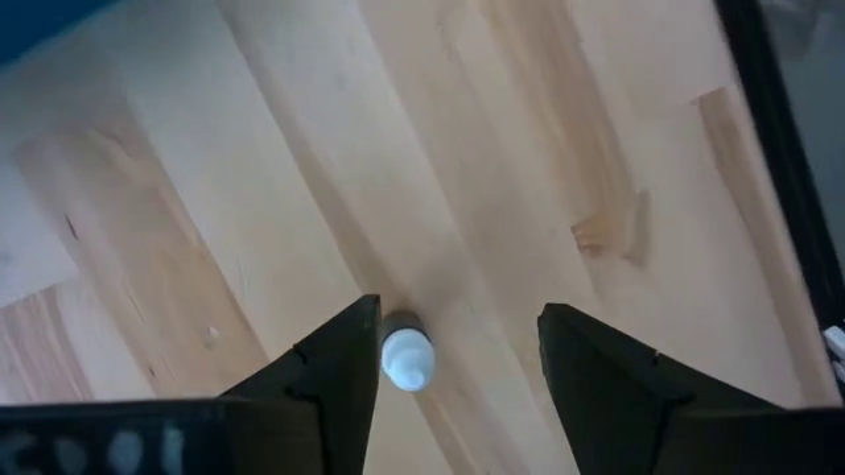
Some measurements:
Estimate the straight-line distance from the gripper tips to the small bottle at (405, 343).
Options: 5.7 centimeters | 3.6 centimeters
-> 3.6 centimeters
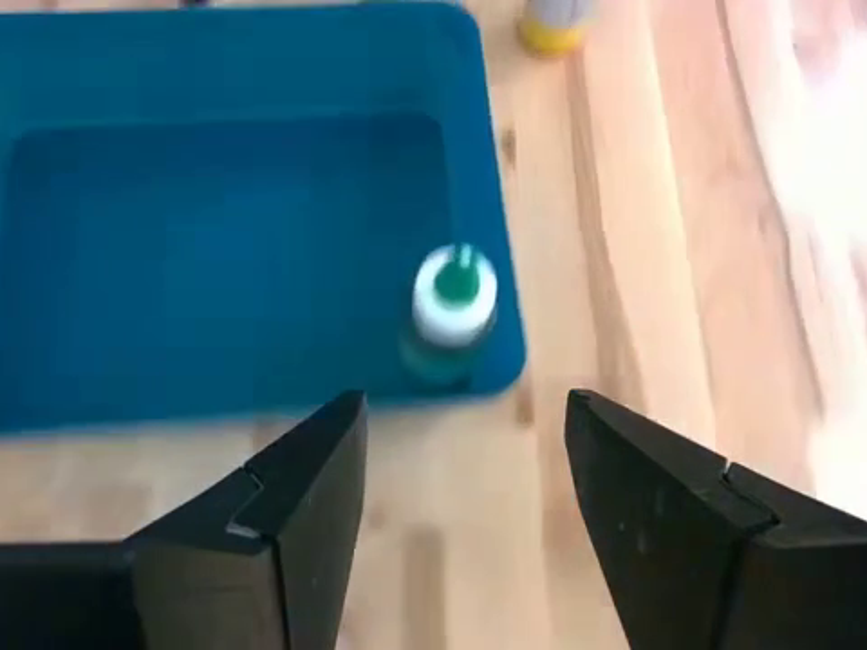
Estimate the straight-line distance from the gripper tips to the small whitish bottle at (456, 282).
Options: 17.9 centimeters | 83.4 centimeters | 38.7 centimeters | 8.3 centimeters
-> 8.3 centimeters
